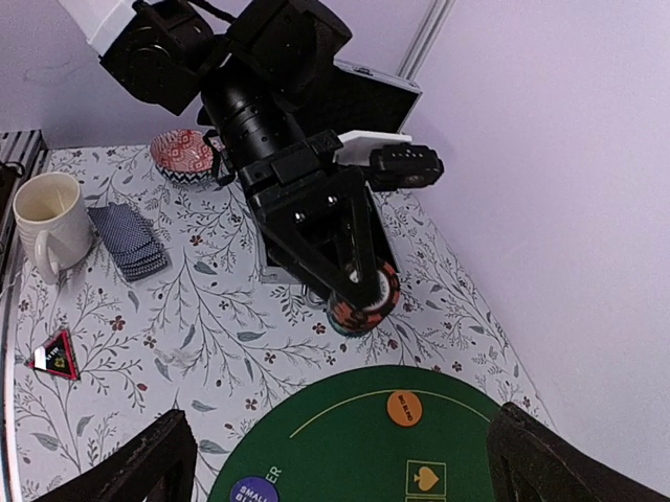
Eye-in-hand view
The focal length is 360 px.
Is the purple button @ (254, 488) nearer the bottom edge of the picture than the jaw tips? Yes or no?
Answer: Yes.
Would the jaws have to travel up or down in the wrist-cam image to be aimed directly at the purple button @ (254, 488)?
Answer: Down, toward the purple button @ (254, 488).
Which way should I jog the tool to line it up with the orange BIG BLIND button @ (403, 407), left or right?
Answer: Right for the orange BIG BLIND button @ (403, 407).
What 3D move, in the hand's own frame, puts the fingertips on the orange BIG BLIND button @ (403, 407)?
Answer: Move the gripper 3.2 inches to the right, 10.3 inches down and 8.7 inches forward.
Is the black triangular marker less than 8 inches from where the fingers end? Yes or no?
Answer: no
